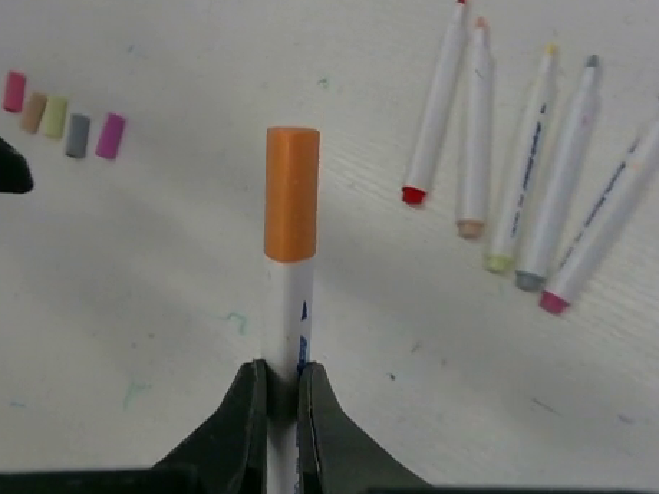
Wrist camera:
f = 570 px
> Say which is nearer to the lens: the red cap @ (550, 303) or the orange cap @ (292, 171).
The orange cap is nearer the lens.
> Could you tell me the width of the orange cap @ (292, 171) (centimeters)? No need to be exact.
Best guess: 1 cm.
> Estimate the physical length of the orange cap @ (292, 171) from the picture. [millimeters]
About 30 mm, I think.
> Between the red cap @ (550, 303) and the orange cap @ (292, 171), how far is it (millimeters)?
That's roughly 180 mm.
